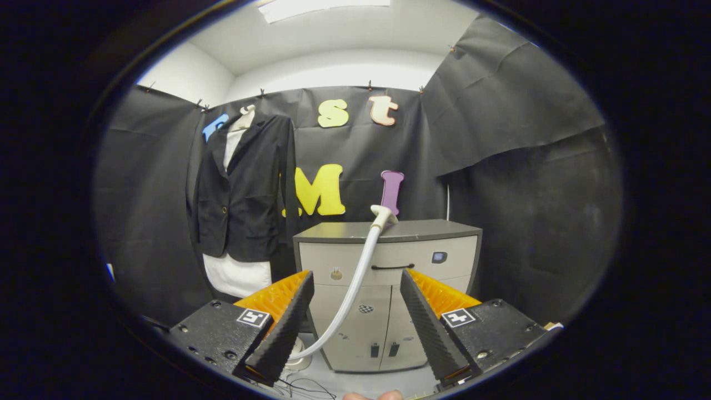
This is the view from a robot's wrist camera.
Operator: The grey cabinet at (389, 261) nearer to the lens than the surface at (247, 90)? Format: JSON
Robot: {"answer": true}
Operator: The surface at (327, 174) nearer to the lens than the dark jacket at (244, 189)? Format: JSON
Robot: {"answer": false}
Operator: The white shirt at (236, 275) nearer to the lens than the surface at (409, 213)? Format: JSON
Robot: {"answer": true}
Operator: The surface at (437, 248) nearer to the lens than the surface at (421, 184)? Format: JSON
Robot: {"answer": true}
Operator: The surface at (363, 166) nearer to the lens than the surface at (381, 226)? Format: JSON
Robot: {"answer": false}
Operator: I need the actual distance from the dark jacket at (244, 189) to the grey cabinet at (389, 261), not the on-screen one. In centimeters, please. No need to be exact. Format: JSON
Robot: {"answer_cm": 53}
